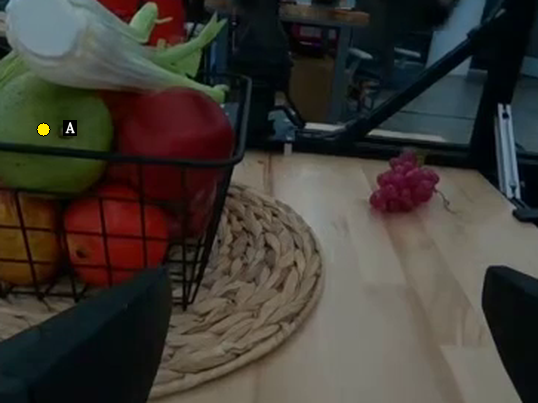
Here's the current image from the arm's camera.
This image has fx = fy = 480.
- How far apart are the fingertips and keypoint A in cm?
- roughly 23.9 centimetres
